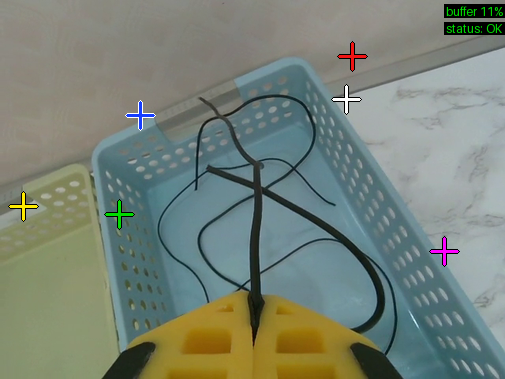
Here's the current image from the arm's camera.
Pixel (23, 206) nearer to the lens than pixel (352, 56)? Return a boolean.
True
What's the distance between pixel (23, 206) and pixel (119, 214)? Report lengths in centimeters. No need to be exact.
11
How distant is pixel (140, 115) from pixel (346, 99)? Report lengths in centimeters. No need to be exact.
24
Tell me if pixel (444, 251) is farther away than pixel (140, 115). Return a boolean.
False
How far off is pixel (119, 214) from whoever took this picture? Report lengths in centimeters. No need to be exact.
27
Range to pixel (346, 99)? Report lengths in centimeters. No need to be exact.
35
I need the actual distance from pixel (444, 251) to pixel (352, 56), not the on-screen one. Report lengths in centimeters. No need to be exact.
23
